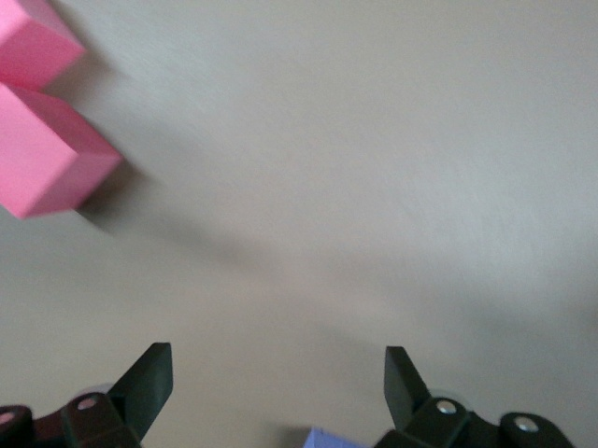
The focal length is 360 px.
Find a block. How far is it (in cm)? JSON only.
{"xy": [54, 158], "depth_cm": 22.5}
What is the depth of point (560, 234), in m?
0.297
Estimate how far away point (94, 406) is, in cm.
10.2
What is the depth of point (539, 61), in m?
0.276
